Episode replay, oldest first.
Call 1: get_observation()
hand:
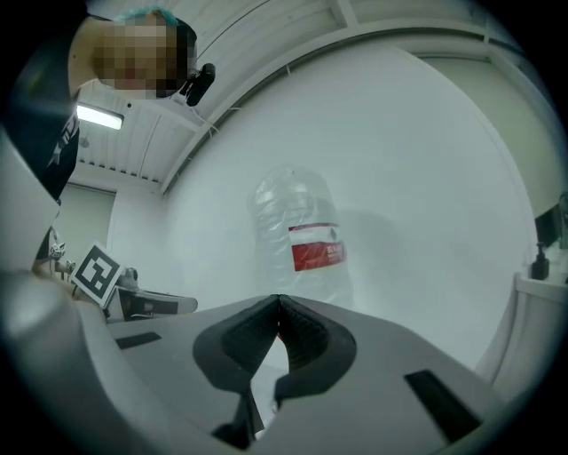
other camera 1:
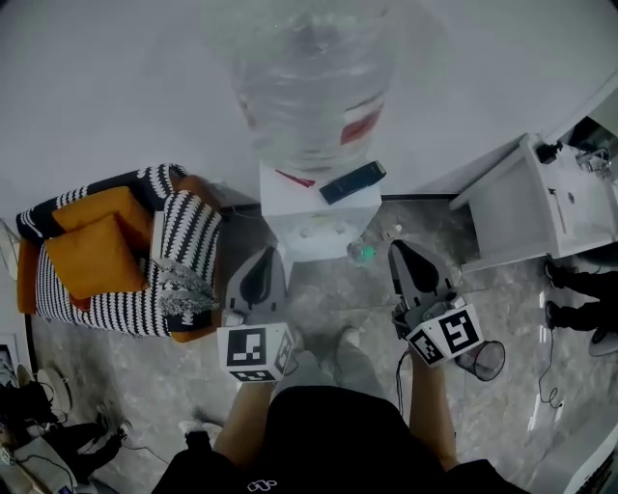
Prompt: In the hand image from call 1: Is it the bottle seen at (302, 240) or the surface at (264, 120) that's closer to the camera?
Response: the bottle seen at (302, 240)

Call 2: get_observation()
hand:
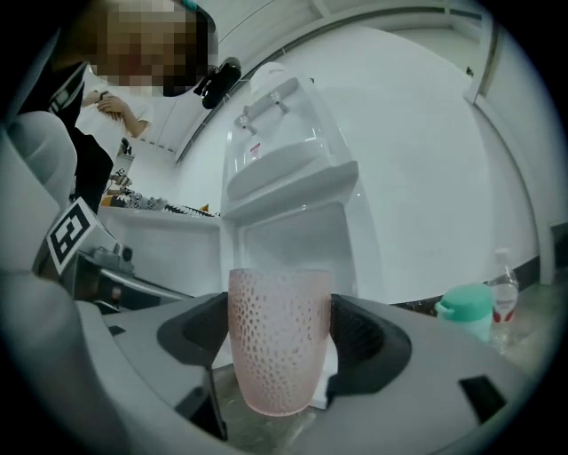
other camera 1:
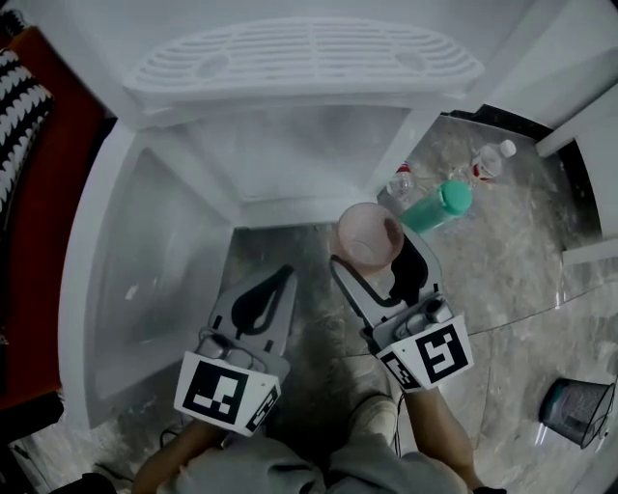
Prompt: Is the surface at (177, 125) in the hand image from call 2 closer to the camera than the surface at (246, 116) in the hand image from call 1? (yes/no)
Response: no

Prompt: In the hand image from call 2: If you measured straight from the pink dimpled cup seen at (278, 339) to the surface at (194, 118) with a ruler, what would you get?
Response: 304.5 centimetres

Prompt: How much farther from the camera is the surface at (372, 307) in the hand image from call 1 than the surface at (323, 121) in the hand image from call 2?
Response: 20.4 centimetres

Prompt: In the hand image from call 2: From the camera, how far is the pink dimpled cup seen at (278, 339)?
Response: 6.0 centimetres

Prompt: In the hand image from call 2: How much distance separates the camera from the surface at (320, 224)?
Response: 36.1 centimetres

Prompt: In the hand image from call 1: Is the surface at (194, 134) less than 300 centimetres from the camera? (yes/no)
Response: yes

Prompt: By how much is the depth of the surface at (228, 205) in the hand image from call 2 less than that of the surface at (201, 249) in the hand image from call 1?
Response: 78.0 centimetres

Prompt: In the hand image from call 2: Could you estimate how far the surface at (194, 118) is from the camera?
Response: 173.8 centimetres

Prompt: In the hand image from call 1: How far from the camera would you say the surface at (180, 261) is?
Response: 130.4 centimetres

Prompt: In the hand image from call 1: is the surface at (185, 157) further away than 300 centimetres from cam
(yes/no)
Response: no

